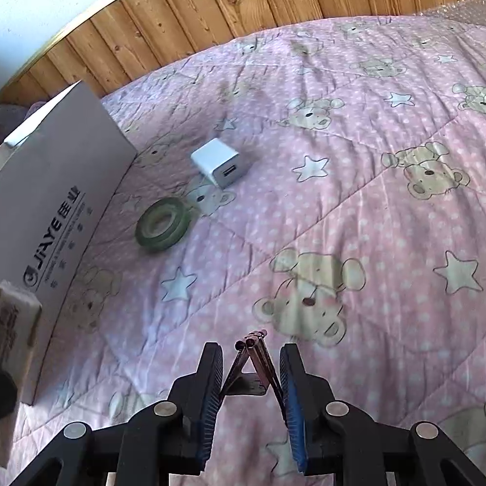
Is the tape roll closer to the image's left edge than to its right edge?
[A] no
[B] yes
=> [B] yes
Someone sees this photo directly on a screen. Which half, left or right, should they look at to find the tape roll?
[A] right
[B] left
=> [B] left
